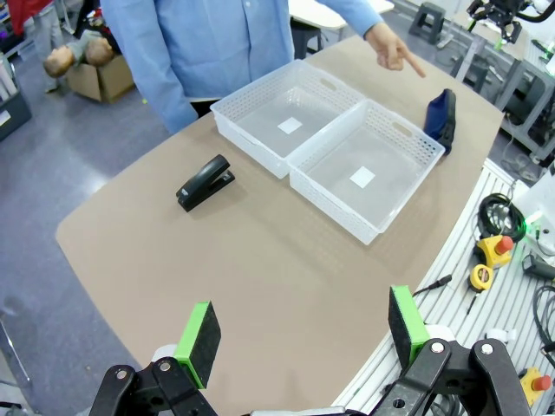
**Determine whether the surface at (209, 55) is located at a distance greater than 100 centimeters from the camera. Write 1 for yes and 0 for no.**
0

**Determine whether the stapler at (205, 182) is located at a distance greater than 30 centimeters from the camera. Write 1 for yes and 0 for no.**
1

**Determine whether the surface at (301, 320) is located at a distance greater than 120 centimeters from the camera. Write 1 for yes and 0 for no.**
0

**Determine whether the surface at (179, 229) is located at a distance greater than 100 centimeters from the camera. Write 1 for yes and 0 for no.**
0

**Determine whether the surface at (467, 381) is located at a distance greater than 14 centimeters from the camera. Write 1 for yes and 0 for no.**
0

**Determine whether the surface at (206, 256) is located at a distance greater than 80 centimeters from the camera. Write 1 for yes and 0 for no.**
0

